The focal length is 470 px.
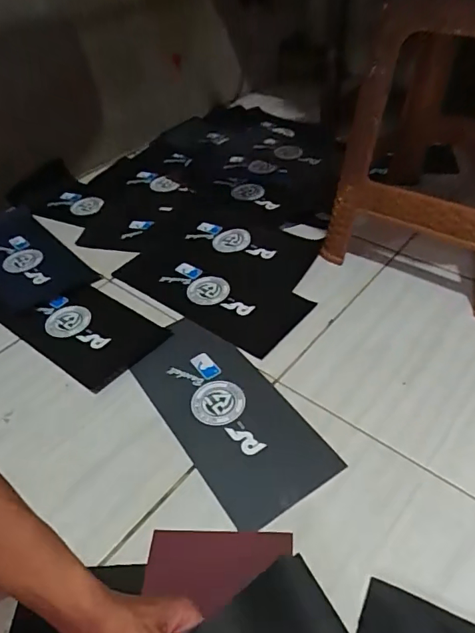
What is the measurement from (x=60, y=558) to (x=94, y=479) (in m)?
0.210

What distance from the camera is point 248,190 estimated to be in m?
1.068

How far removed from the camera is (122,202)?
1.116 metres

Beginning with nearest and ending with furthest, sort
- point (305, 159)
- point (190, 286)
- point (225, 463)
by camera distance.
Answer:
point (225, 463), point (190, 286), point (305, 159)

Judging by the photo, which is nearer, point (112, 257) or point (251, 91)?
point (112, 257)

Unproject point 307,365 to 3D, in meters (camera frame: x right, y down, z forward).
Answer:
(0.107, 0.075, 0.722)

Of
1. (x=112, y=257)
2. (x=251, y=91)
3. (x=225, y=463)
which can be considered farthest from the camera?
(x=251, y=91)

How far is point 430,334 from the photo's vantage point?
2.407 feet

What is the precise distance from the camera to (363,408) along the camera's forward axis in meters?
0.654

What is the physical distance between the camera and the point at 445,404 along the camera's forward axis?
649mm

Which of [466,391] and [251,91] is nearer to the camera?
[466,391]

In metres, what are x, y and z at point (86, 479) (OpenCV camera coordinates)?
(-0.199, 0.214, 0.620)

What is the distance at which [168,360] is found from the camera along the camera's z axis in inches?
29.44

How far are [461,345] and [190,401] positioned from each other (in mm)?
416

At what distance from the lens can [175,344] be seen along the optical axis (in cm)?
77.8

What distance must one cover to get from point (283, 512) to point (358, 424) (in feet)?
0.521

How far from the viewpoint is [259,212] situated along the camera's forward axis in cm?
103.0

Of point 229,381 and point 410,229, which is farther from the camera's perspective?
point 410,229

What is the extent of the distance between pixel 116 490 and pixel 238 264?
49.0 centimetres

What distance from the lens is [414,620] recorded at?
0.472 meters

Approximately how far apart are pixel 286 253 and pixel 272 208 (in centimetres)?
17.4

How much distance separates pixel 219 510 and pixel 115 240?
63.8 centimetres

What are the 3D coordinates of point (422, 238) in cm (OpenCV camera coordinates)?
(33.3, -14.1, 84.9)
